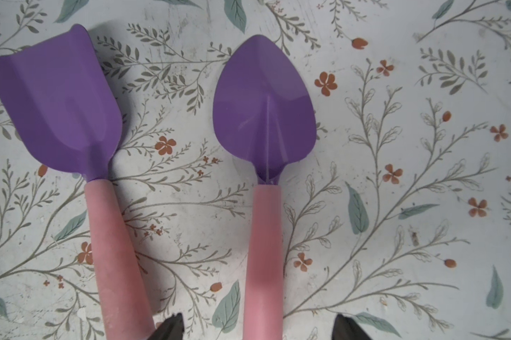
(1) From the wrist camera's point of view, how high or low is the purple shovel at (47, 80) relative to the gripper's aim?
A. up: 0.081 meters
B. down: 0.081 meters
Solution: A
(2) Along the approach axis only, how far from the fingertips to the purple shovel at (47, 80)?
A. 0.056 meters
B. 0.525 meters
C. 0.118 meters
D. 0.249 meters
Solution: C
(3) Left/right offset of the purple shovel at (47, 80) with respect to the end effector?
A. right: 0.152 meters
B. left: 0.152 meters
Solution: B
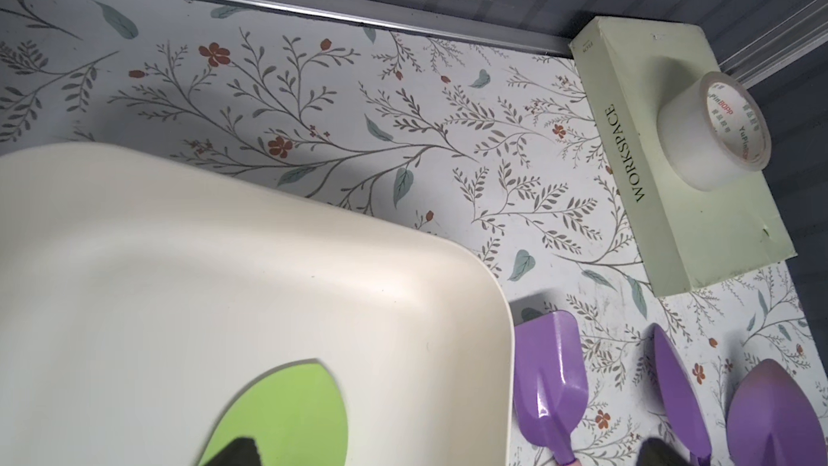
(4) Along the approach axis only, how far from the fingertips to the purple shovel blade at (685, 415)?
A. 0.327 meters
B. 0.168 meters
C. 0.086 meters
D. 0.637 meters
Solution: B
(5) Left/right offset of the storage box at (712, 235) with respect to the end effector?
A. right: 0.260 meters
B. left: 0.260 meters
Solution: A
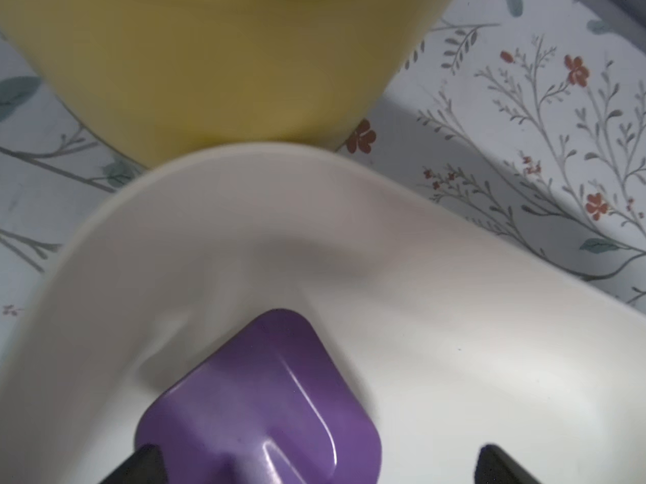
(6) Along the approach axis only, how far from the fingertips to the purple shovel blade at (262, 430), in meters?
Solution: 0.027 meters
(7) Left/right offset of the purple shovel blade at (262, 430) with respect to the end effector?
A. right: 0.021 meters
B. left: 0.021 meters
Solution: B
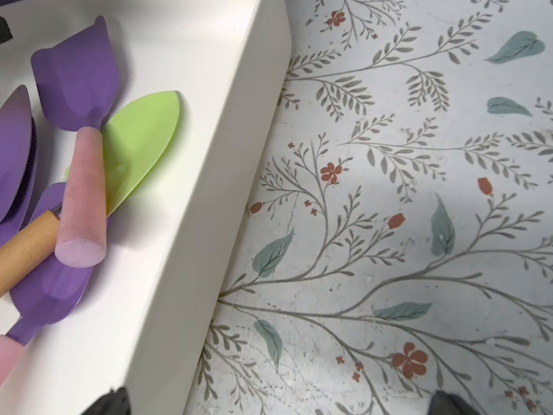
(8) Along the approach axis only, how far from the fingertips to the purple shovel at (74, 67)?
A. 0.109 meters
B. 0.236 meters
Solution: B
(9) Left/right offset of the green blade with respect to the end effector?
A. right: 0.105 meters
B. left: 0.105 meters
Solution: B
